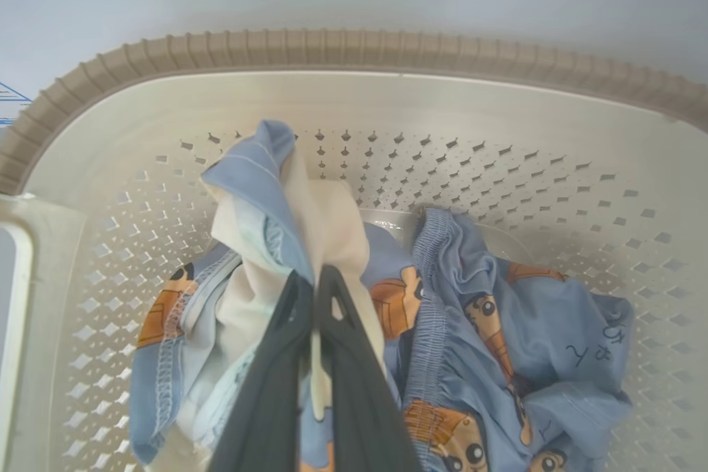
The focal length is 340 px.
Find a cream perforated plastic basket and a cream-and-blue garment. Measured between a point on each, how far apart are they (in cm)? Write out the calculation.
Cream perforated plastic basket: pixel (601, 158), depth ~ 13.9 cm
Cream-and-blue garment: pixel (515, 400), depth ~ 15.8 cm
Gap across the image ~ 11.4 cm
Depth gap = 15.8 - 13.9 = 1.9 cm
Total distance = sqrt(gap across the image**2 + depth gap**2) = sqrt(11.4**2 + 1.9**2) = 11.6 cm
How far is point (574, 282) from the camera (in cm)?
16.9
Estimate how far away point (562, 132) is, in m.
0.14
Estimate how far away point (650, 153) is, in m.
0.12
